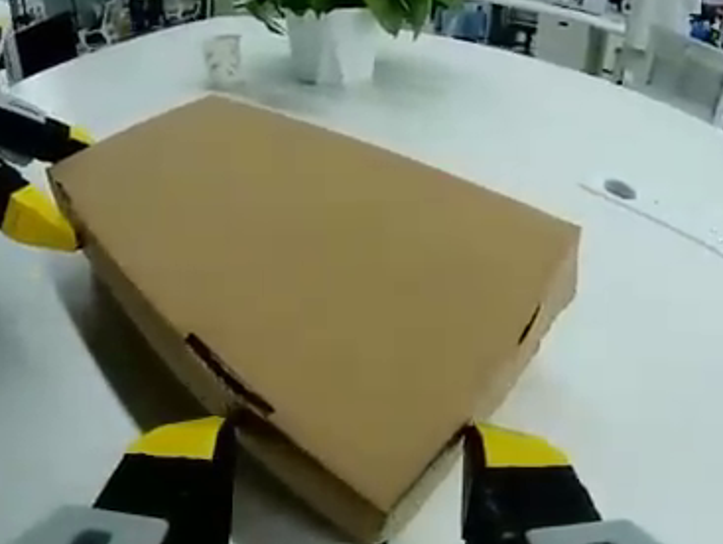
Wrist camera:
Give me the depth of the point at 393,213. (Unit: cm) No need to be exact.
16 centimeters
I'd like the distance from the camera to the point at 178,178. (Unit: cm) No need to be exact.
19 centimeters
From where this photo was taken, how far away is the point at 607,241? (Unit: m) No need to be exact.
0.32 meters
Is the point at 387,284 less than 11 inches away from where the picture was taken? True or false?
true
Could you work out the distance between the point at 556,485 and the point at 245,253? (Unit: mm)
126 millimeters
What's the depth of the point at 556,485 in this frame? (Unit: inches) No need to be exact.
3 inches
